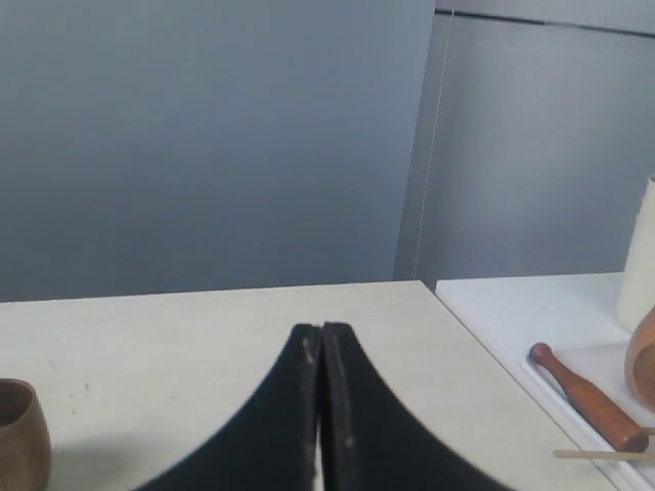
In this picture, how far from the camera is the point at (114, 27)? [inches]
30.0 inches

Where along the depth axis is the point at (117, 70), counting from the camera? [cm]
78.5 centimetres

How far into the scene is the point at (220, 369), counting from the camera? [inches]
20.9 inches

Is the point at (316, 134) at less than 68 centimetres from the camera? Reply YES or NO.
NO

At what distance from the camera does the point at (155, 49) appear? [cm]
78.9 centimetres

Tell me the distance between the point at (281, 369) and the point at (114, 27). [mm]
806 millimetres

